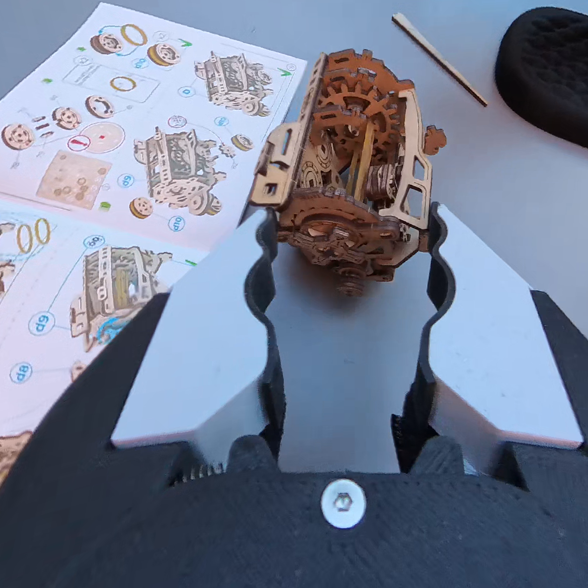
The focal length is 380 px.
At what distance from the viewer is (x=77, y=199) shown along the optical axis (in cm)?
20.2

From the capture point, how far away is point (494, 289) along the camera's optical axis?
8.5 centimetres

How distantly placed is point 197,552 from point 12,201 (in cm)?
20.7

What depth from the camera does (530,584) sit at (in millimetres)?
44

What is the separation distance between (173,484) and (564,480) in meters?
0.06

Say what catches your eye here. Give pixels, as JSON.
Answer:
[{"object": "brown wooden gear model", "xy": [346, 168]}]

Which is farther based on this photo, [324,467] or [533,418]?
[324,467]

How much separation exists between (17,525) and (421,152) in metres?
0.15

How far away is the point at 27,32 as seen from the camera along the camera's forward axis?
0.24m

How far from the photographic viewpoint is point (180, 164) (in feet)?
0.68

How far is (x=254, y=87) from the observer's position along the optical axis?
9.05 inches

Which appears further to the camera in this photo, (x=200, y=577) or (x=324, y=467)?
(x=324, y=467)

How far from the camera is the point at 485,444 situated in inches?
2.49

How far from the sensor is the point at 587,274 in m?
0.19

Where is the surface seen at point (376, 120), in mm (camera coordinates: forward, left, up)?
(152, -37, 78)

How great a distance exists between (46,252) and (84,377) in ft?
0.45

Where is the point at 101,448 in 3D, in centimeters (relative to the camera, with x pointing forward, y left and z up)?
(7.1, 2.9, -2.3)
